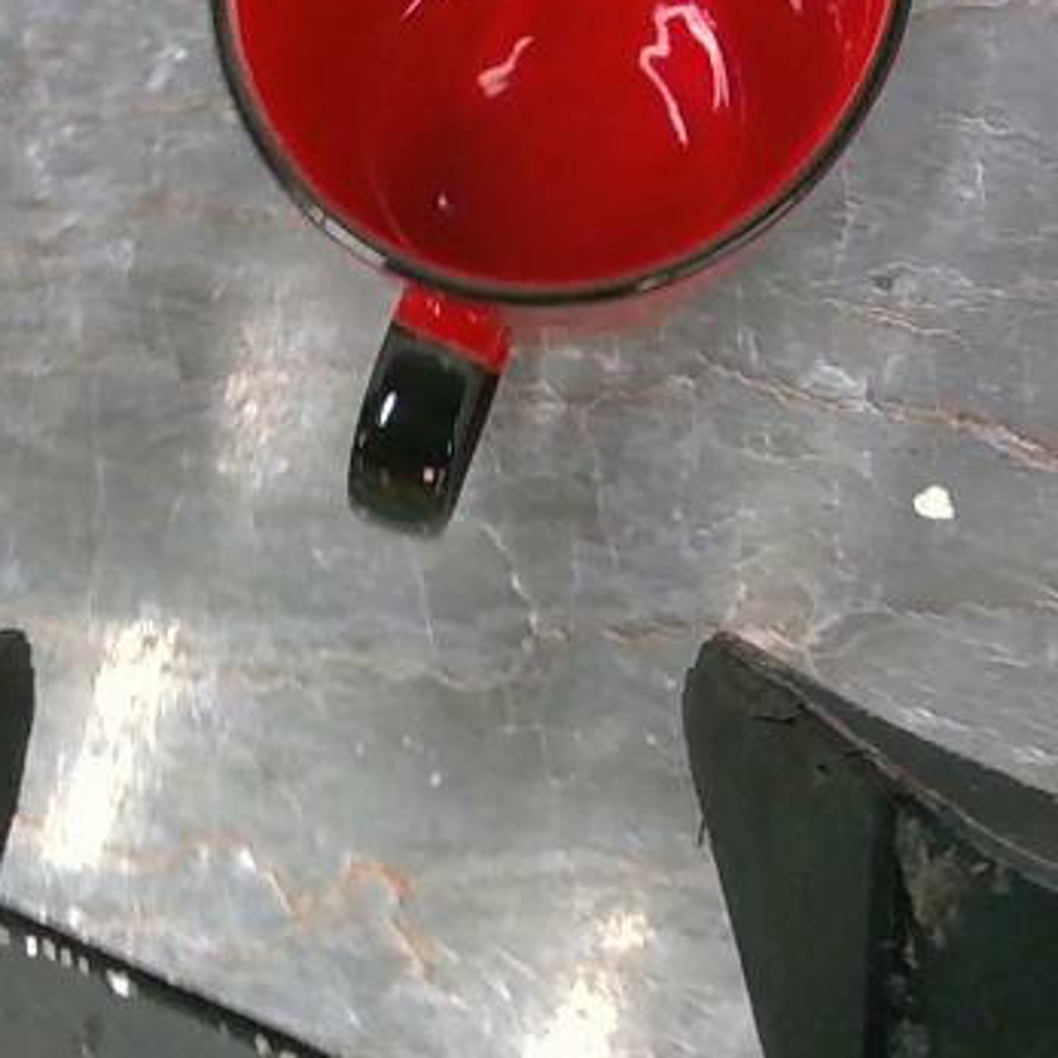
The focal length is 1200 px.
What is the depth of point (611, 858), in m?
0.238
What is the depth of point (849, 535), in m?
0.229
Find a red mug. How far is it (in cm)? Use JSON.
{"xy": [553, 41], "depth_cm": 22.7}
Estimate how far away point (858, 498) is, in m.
0.228
